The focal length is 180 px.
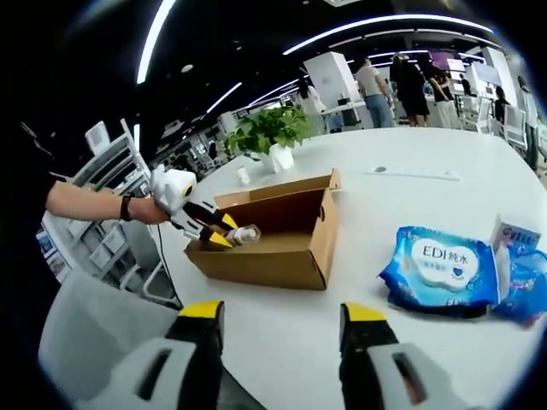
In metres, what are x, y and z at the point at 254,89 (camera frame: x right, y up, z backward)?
(-0.890, 4.279, -4.726)

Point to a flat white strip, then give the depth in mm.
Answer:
[412,173], 387 mm

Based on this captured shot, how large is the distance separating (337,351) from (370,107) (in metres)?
3.005

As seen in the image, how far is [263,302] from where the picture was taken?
277 millimetres

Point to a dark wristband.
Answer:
[125,207]

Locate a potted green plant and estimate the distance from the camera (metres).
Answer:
(271, 132), 0.658 metres

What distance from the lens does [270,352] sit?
198 mm

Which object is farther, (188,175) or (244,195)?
(244,195)

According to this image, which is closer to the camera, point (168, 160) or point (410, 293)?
point (410, 293)

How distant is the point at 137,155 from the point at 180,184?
2.199 meters

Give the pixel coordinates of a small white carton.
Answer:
(516, 235)

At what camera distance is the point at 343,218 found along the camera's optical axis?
37.1 centimetres

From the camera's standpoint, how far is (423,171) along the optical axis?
0.372m

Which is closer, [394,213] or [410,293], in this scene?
[410,293]

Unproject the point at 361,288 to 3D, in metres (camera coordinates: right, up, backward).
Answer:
(0.116, -0.099, -0.228)

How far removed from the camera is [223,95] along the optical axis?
4.184 metres

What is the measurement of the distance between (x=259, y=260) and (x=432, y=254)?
9.71 inches

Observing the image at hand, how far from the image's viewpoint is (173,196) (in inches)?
10.08

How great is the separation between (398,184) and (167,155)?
230.34 inches

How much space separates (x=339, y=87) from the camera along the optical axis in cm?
400.8

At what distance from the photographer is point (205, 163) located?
5126 millimetres
